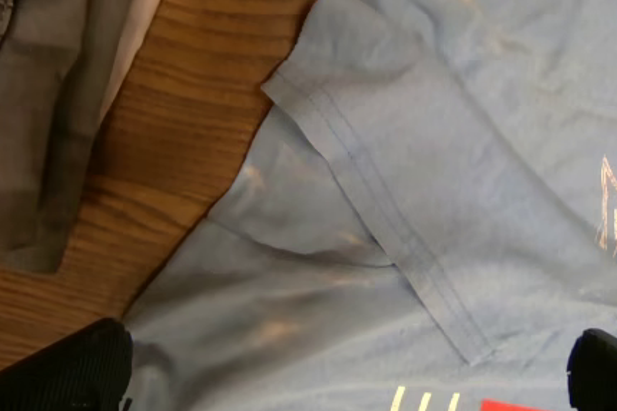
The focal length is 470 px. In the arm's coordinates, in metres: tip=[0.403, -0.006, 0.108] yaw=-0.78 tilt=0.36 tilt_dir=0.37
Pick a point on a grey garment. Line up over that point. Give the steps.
Grey garment: at (0, 206)
Where the gripper would land: (313, 224)
Gap right in the picture ~ -0.093 m
Gap up in the picture ~ 0.021 m
Picture right, in the arm's axes = (cos(yaw), sin(yaw)) = (cos(-0.78), sin(-0.78)) = (0.711, -0.703)
Picture up, in the arm's axes = (-sin(yaw), cos(yaw)) = (0.703, 0.711)
Move = gap right * picture right + gap up * picture up = -0.093 * (0.711, -0.703) + 0.021 * (0.703, 0.711) = (-0.051, 0.080) m
Goal = tip + move = (0.403, -0.006) + (-0.051, 0.080) = (0.352, 0.074) m
Distance to move = sqrt((-0.051)**2 + 0.080**2) = 0.095 m
Lined up before moving (within 0.02 m)? 0.095 >= 0.02, so no
